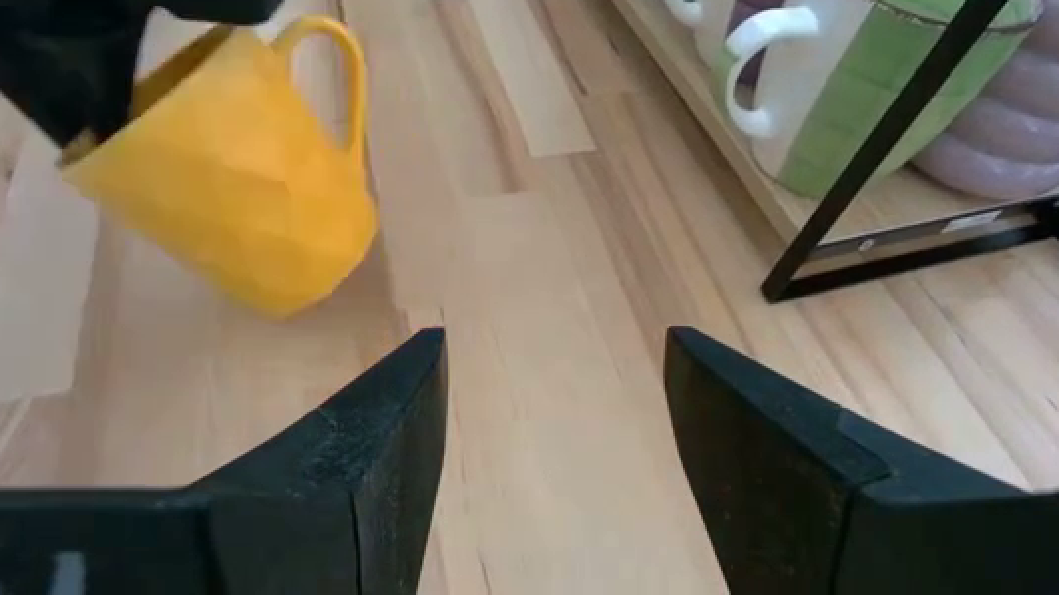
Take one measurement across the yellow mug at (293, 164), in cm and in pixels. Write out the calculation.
Actual size ≈ 10.4 cm
Endpoints: (156, 71), (377, 221)
Size in pixels = sqrt((377 - 156)^2 + (221 - 71)^2) = 267 px
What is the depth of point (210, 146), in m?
0.220
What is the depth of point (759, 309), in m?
0.328
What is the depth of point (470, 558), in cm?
24.2
